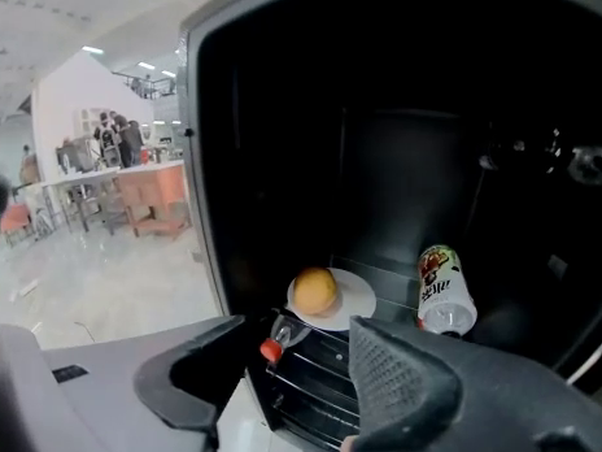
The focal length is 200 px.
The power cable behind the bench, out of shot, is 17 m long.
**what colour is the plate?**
white

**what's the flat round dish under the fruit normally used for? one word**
serving

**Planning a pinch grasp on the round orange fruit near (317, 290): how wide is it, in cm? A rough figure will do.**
7 centimetres.

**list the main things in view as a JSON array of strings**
["round fruit", "plate", "printed drink container", "clear item with a red end", "gripper fingers", "dark box-like compartment", "tables", "people"]

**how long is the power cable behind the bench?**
The power cable is 17 m long.

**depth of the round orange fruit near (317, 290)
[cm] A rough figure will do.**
29 centimetres.

